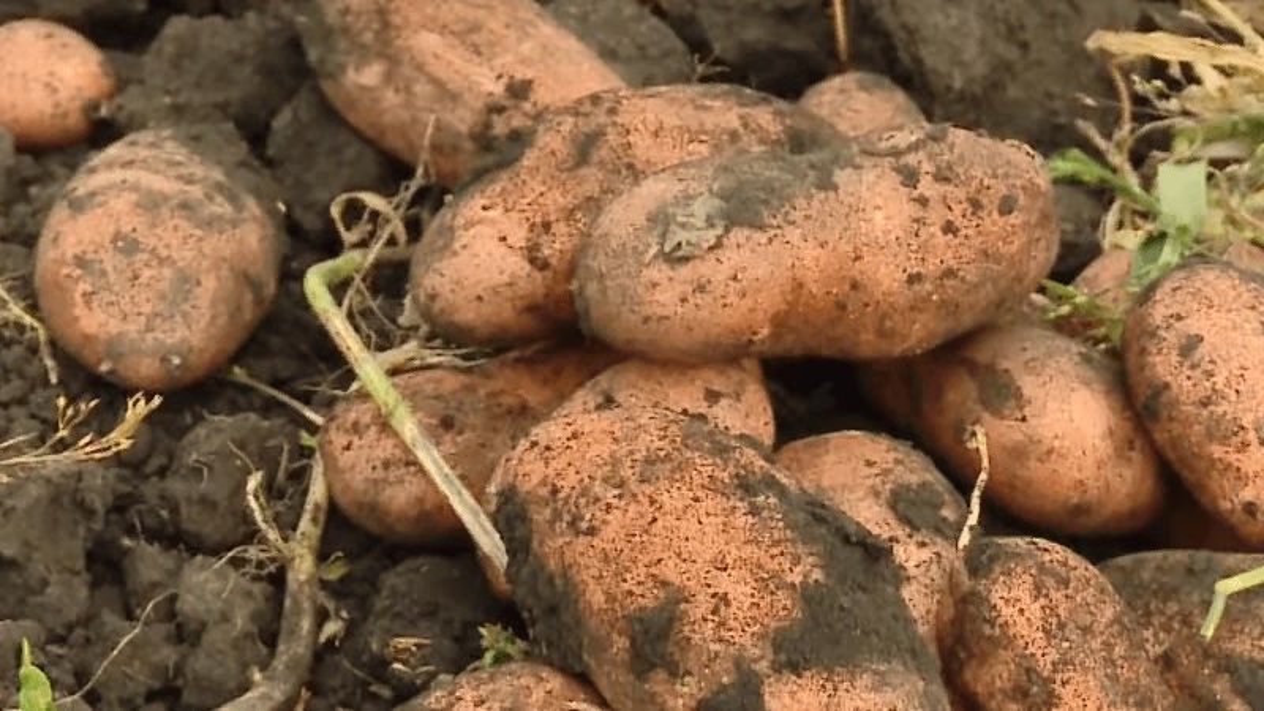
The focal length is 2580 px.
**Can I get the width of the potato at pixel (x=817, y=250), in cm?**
approximately 5.2 cm

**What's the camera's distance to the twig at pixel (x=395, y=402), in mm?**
approximately 668 mm

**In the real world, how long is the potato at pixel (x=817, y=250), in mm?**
approximately 123 mm

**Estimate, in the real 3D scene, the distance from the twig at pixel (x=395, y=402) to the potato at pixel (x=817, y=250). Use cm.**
approximately 11.6 cm

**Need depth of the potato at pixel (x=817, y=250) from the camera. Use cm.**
approximately 65.5 cm

